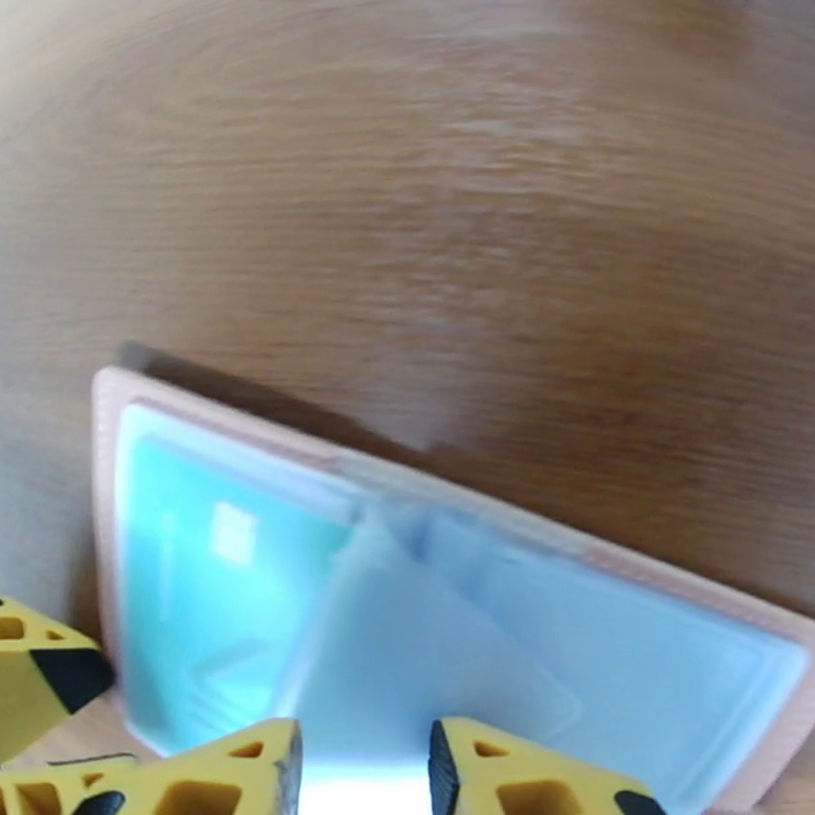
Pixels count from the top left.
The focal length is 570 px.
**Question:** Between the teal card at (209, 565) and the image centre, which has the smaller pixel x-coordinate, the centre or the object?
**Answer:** The object.

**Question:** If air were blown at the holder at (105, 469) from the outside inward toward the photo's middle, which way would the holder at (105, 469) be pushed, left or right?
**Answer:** Right.

